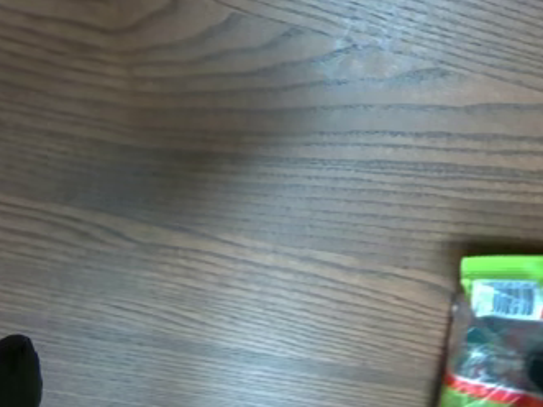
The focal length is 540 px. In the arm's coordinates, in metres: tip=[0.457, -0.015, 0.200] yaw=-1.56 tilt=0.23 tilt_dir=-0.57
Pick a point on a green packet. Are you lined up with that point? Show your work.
Green packet: at (542, 302)
Going straight down, the gripper lands at: (261, 142)
Error right in the picture ≈ 0.168 m
Error up in the picture ≈ -0.098 m
Picture right, in the arm's axes = (cos(yaw), sin(yaw)) = (cos(-1.56), sin(-1.56)) = (0.011, -1.000)
Picture up, in the arm's axes = (-sin(yaw), cos(yaw)) = (1.000, 0.011)
Move = error right × picture right + error up × picture up = 0.168 × (0.011, -1.000) + (-0.098) × (1.000, 0.011) = (-0.096, -0.169) m
New position = tip + move = (0.457, -0.015) + (-0.096, -0.169) = (0.361, -0.184) m
Length of the move = √((-0.096)² + (-0.169)²) = 0.194 m
Lined up (within 0.02 m)? 0.194 ≥ 0.02, so no
